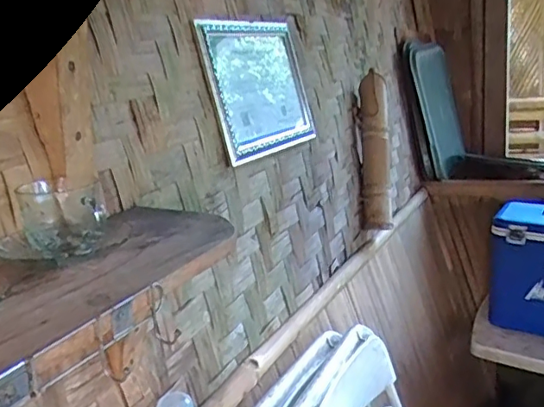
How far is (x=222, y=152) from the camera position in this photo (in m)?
0.98

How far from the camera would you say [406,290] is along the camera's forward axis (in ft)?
5.46

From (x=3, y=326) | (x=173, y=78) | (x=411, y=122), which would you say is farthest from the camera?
(x=411, y=122)

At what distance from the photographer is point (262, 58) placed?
113.6 centimetres

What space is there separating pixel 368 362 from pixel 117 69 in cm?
72.4

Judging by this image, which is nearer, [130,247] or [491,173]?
[130,247]

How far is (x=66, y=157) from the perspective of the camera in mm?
649

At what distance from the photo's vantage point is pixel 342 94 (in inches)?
58.66

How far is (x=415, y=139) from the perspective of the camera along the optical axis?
1.99 metres

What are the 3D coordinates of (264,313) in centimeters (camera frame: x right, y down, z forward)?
(-1.4, 20.6, 104.4)

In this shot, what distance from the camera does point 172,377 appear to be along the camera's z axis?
2.659 ft

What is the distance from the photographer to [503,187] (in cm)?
198.3

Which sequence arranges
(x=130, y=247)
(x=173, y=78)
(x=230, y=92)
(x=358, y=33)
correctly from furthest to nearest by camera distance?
(x=358, y=33) > (x=230, y=92) > (x=173, y=78) > (x=130, y=247)

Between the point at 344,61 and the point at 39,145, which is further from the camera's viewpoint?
the point at 344,61

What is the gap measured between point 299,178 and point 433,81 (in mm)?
1084

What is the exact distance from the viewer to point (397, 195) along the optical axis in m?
1.83

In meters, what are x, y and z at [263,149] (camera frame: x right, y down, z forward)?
(-0.016, -0.105, 1.082)

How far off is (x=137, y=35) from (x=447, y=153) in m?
1.52

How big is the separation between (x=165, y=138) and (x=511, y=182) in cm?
149.1

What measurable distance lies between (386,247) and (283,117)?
0.55m

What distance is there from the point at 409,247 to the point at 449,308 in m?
0.38

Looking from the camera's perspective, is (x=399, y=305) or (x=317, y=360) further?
(x=399, y=305)

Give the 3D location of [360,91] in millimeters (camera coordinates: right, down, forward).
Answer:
(251, -317, 1578)
